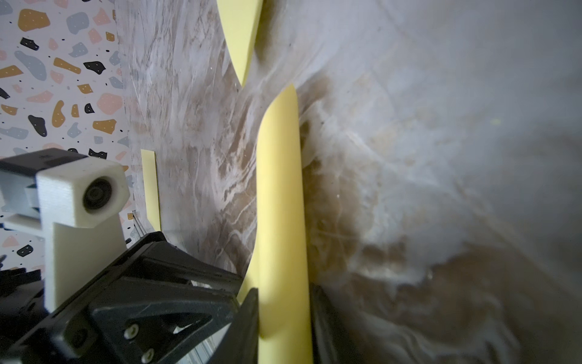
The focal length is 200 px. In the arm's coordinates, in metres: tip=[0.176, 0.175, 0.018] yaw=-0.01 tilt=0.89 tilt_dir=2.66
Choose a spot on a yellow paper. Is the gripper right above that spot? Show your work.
Yellow paper: pixel (150, 173)
Where the gripper would land: (304, 287)
Offset right in the image ≈ -0.380 m
Offset up in the image ≈ 0.033 m
Image right, in the arm's axes = (cos(yaw), sin(yaw)) = (cos(-0.01), sin(-0.01)) = (1.000, -0.010)
Image up, in the arm's axes = (-sin(yaw), cos(yaw)) = (0.010, 1.000)
Move = offset right × image right + offset up × image up = -0.380 × (1.000, -0.010) + 0.033 × (0.010, 1.000) = (-0.380, 0.037) m
Target = tip + move = (0.176, 0.175) + (-0.380, 0.037) = (-0.204, 0.212) m
Length of the move = √((-0.380)² + 0.037²) = 0.382 m
Lined up (within 0.02 m)? 0.382 ≥ 0.02, so no
